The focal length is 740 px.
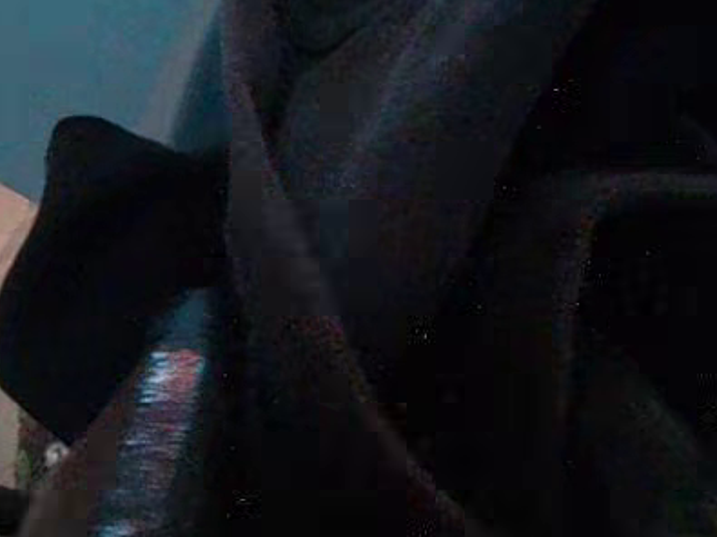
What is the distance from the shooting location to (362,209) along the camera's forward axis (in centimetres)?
7.2

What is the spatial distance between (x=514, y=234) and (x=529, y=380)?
0.050 feet

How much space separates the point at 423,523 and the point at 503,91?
4.2 cm

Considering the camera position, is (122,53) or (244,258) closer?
(244,258)

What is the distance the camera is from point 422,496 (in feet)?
0.21

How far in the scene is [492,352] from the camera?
0.232ft

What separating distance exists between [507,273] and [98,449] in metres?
0.04

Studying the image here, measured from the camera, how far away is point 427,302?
72 mm

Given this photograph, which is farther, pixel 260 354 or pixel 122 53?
pixel 122 53

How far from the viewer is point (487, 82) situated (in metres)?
0.07

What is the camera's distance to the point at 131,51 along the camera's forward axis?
9.93 inches

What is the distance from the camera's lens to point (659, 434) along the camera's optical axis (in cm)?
6.5

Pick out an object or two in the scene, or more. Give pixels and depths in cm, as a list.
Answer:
- dark cloth (465, 307): 7.4 cm

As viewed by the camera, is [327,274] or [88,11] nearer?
[327,274]

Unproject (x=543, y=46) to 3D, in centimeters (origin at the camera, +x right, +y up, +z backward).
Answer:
(1.9, 2.2, -7.6)

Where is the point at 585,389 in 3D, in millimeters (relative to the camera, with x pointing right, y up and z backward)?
(21, -11, -68)

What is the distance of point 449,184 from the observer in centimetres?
7.3

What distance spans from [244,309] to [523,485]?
0.03m
